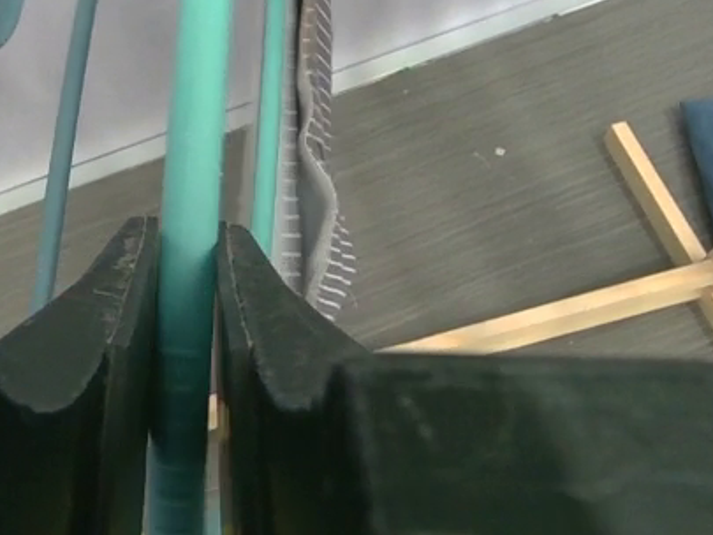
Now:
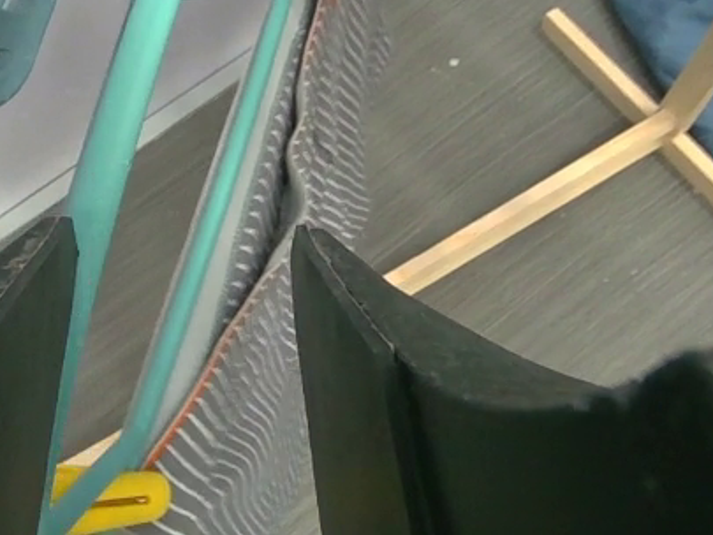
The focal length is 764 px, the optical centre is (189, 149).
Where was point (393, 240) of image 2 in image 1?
[384, 320]
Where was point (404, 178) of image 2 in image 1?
[413, 258]
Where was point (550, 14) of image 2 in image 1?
[615, 127]
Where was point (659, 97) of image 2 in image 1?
[710, 245]
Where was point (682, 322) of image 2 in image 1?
hidden
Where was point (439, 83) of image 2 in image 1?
[478, 169]
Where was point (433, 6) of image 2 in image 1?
[495, 87]
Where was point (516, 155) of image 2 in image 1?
[539, 266]
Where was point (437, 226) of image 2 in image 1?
[434, 317]
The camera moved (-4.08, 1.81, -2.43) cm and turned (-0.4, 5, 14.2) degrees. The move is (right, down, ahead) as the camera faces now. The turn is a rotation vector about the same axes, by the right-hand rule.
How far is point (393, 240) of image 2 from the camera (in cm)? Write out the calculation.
Same point in image 1: (384, 320)
Lens distortion: small
Without the rotation = (384, 320) rotated by (0.4, -5, -14.2) degrees = (349, 267)
Shift in x = 349 - 393 = -44 px
Pixels from centre = 349 - 189 = 160 px
Depth = (focal length * move right - pixels from centre * move ahead) / shift = (764 * (-4.08) - 160 * (-2.43)) / (-44) = (-3117.12 - (-388.8)) / (-44) = -2728.32 / (-44) = 62.0 cm
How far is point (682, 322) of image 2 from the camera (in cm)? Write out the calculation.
Same point in image 1: hidden, so can't triangulate
Estimated depth ~ 54.7 cm
